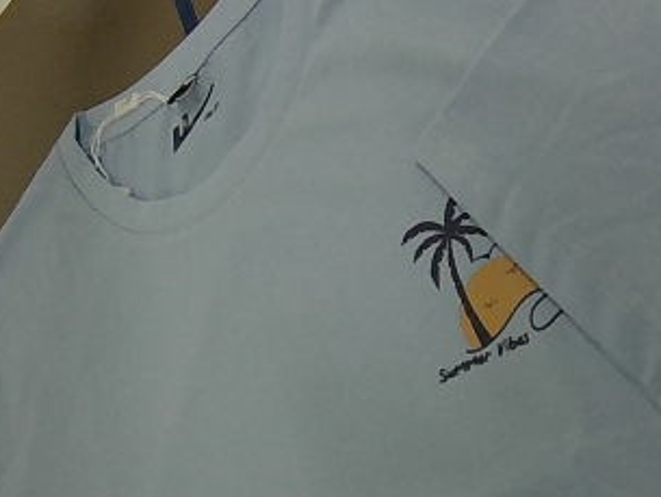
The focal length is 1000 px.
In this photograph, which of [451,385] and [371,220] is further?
[371,220]

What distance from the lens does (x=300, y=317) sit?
42.4cm

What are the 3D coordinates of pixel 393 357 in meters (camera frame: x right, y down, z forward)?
(0.024, 0.042, 0.389)

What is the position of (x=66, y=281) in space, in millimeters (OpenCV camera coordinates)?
(-143, 18, 542)

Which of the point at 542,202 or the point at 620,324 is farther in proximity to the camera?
the point at 542,202

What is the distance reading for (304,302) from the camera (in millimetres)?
425

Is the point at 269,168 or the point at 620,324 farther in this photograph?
the point at 269,168

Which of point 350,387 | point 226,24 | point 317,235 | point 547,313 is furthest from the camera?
point 226,24

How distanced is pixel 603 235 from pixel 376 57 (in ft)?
0.45

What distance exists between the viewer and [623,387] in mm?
326

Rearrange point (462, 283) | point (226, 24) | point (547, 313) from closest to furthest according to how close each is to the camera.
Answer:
point (547, 313)
point (462, 283)
point (226, 24)

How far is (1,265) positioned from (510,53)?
347 millimetres

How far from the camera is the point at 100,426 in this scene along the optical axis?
49.9cm

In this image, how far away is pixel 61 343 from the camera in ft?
1.75

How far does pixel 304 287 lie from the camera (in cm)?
42.7

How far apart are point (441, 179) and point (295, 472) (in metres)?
0.13

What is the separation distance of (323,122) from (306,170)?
0.02 metres

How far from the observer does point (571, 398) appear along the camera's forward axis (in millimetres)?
337

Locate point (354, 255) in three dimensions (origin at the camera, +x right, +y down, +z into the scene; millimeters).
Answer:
(10, 3, 411)

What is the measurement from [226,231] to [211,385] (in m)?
0.07

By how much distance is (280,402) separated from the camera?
1.387 feet

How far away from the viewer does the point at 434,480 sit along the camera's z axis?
365 mm

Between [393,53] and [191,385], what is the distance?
0.575 ft
